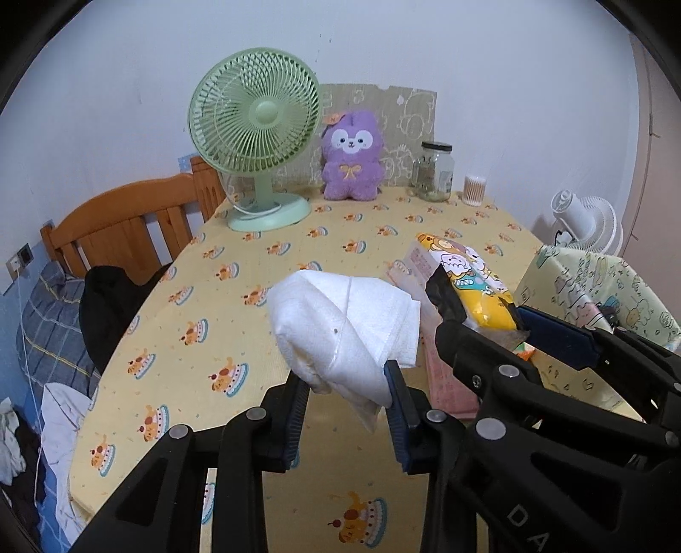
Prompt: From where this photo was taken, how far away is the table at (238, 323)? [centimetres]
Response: The camera is 27.4 centimetres from the table at (238, 323).

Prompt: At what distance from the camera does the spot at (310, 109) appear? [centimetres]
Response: The depth is 35.1 centimetres.

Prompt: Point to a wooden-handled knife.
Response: There isn't a wooden-handled knife in this view.

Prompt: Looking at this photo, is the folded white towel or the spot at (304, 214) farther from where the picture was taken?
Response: The spot at (304, 214) sits farther back.

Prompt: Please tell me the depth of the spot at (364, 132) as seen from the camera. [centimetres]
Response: Somewhere near 50.7 centimetres.

